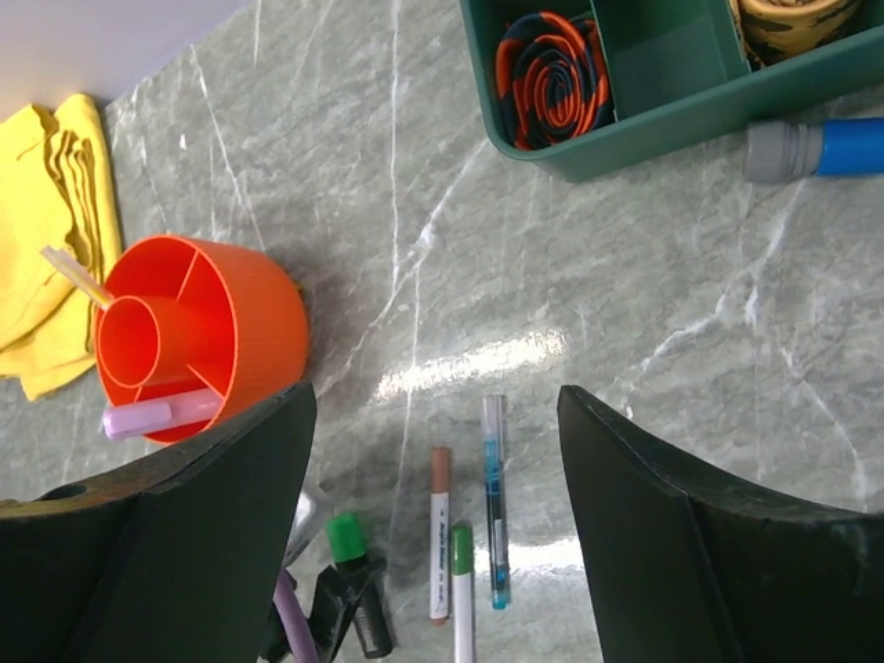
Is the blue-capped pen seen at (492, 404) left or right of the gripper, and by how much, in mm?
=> 31 mm to the right
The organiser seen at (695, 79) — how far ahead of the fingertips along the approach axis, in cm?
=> about 23.7 cm
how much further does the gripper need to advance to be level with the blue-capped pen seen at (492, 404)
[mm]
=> about 113 mm
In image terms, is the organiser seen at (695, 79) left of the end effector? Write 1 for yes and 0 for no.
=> 0
